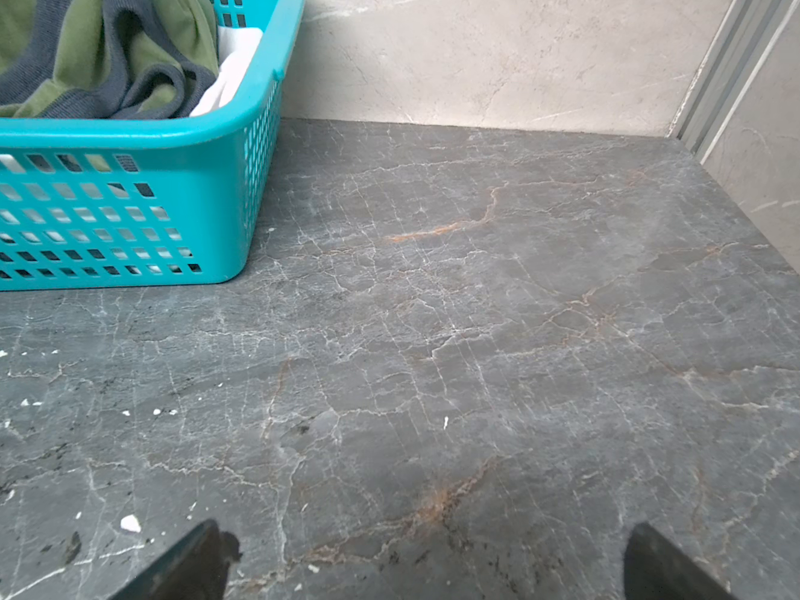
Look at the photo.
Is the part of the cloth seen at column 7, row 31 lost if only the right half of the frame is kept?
yes
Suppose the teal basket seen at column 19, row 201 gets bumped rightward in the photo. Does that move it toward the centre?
yes
